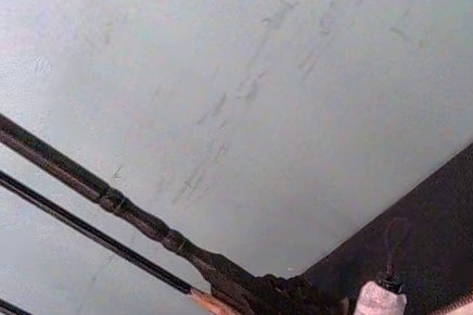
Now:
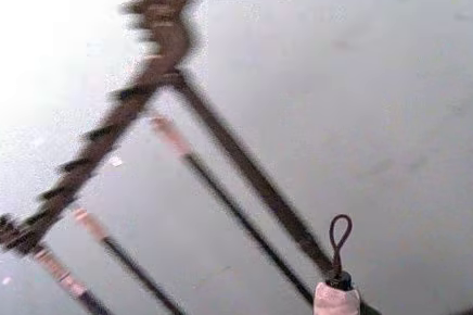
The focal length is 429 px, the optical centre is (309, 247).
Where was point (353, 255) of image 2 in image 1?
[227, 208]
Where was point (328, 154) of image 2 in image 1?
[160, 105]
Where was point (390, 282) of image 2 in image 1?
[273, 226]
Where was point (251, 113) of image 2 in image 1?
[62, 79]
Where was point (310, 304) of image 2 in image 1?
[140, 265]
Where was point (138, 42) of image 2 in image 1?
out of view
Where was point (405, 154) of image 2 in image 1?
[236, 85]
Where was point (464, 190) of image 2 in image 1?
[308, 108]
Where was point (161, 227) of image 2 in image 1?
[25, 232]
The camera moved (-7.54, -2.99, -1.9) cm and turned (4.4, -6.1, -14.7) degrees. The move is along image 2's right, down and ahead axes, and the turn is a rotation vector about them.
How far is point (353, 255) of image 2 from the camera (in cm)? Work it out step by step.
In image 1: (227, 208)
Lens distortion: small
With the camera's turn undone = (227, 208) rotated by (-4.4, 6.1, 14.7) degrees = (282, 228)
Parallax in x = 282 - 353 = -71 px
Pixels from centre = 282 - 309 = -27 px
Depth = (focal length * move right - pixels from centre * move ahead) / parallax = (429 * (-7.54) - (-27) * (-1.9)) / (-71) = (-3234.66 - 51.3) / (-71) = -3285.96 / (-71) = 46.3 cm
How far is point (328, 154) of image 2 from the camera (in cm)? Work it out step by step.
In image 1: (160, 105)
Lens distortion: small
With the camera's turn undone = (160, 105) rotated by (-4.4, 6.1, 14.7) degrees = (246, 118)
Parallax in x = 246 - 328 = -82 px
Pixels from centre = 246 - 309 = -63 px
Depth = (focal length * move right - pixels from centre * move ahead) / parallax = (429 * (-7.54) - (-63) * (-1.9)) / (-82) = (-3234.66 - 119.7) / (-82) = -3354.36 / (-82) = 40.9 cm
